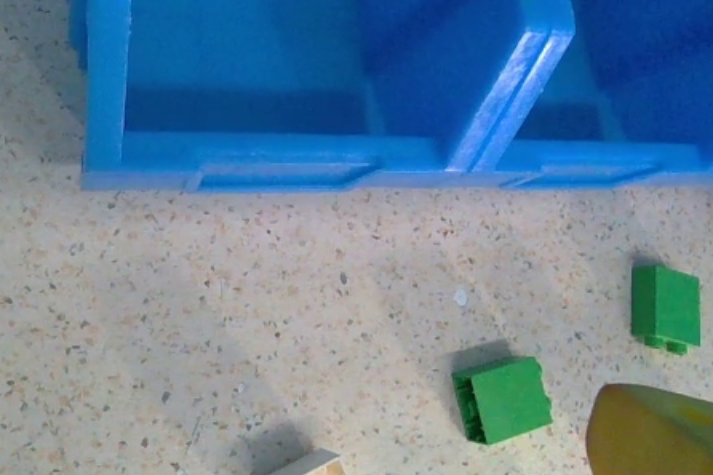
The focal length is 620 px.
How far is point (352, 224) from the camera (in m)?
0.297
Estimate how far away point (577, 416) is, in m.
0.313
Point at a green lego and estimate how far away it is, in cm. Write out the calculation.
Position in the image: (501, 395)
Edge pixels: (461, 411), (543, 389)
Size in pixels = sqrt((543 - 461)^2 + (411 - 389)^2) = 85 px
Actual size: about 4.0 cm
Depth = focal length * actual size / size in pixels = 620 * 4.0 / 85 = 29.2 cm
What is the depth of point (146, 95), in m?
0.276
